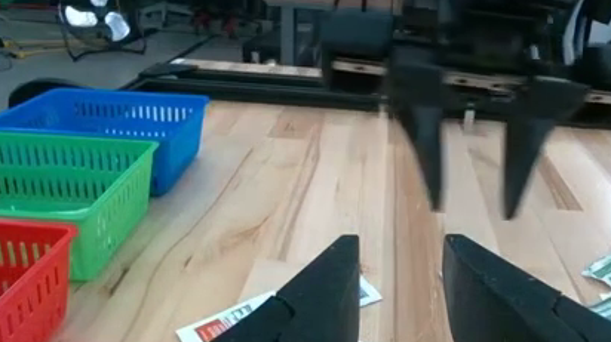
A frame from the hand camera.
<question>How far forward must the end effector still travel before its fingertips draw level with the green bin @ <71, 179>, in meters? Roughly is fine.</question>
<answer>approximately 0.25 m</answer>
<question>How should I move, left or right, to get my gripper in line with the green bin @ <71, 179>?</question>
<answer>left</answer>
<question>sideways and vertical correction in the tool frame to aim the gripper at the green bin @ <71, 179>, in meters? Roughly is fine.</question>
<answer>left: 0.24 m, down: 0.07 m</answer>
